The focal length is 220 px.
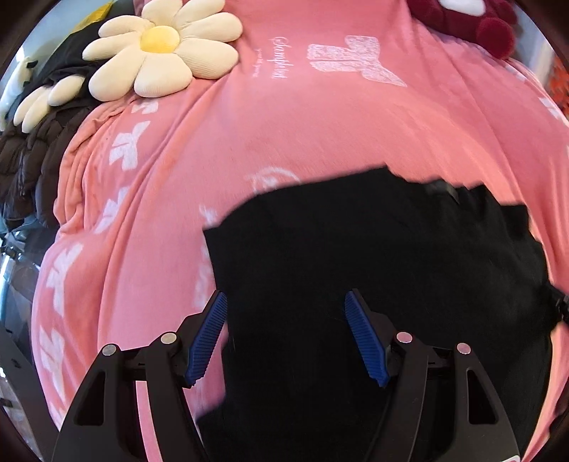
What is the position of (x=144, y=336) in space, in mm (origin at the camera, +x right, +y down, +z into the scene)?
(-129, 90, 156)

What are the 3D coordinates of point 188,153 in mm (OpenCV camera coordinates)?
(-134, -116, 265)

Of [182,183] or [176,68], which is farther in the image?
[176,68]

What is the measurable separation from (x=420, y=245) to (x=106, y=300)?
328 mm

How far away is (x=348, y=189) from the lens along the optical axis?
18.2 centimetres

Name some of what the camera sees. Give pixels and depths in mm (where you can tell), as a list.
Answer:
- daisy-shaped plush pillow (163,46)
- black garment (373,255): 153 mm
- dark red plush (473,20)
- pink blanket (320,124): 256 mm

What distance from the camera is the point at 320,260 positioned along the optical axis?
0.507ft

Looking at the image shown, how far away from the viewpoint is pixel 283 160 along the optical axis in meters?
0.225

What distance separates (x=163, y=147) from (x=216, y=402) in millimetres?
367

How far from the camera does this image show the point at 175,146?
0.280 metres

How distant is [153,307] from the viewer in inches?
6.58

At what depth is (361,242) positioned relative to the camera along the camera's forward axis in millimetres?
158

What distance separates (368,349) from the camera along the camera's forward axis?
0.077 metres

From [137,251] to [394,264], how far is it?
0.818ft

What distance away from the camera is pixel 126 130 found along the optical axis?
0.333 meters

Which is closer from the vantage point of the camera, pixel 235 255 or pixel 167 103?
pixel 235 255

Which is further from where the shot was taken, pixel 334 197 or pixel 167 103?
pixel 167 103

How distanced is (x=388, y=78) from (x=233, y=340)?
1.905 ft
